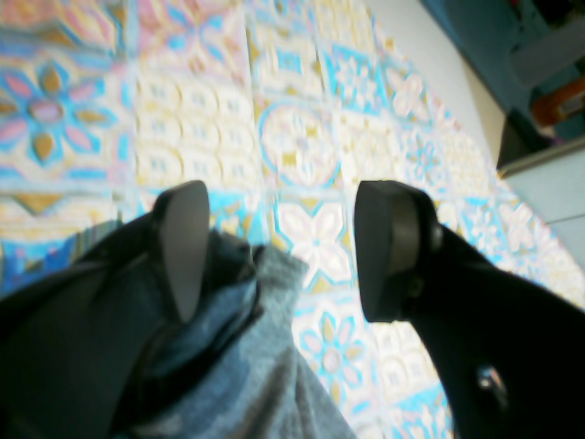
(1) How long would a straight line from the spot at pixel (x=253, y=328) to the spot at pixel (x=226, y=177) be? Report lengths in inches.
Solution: 4.3
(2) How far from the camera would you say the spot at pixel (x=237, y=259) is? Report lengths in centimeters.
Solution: 20.6
